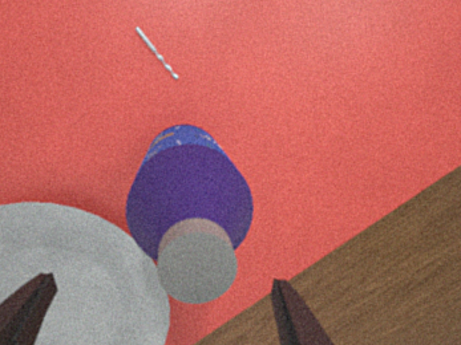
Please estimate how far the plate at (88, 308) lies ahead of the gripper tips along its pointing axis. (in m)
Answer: 0.139
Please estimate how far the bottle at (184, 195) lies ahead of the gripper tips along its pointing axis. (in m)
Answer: 0.044
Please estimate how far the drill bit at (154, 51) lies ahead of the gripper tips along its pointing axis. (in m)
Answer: 0.210
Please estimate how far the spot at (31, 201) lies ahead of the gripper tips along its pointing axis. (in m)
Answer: 0.169
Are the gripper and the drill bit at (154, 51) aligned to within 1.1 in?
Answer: Nope
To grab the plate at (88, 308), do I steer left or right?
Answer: left
